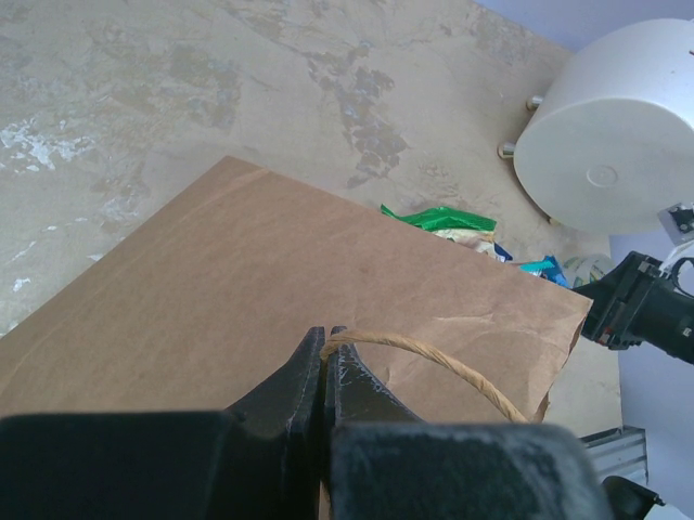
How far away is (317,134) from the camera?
0.50 metres

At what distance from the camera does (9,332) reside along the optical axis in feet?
1.08

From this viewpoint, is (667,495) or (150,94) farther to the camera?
(667,495)

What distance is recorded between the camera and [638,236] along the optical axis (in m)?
0.80

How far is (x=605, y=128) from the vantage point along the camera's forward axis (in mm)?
505

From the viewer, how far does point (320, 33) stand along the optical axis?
0.51 meters

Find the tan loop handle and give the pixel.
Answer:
[434,358]

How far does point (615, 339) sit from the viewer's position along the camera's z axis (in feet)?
1.37

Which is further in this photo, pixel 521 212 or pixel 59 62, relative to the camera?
pixel 521 212

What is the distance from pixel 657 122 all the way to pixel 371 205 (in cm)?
33.5

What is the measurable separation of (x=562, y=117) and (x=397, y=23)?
25.6cm

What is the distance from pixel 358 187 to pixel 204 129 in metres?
0.19

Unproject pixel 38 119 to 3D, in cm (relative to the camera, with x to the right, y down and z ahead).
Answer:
(-27.0, -12.4, 35.9)

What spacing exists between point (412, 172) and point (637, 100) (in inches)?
10.37

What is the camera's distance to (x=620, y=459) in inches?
28.98

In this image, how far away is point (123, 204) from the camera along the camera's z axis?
15.17 inches

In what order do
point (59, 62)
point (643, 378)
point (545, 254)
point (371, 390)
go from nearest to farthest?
point (371, 390) → point (59, 62) → point (545, 254) → point (643, 378)

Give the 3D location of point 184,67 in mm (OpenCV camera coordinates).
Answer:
(-171, -200, 426)
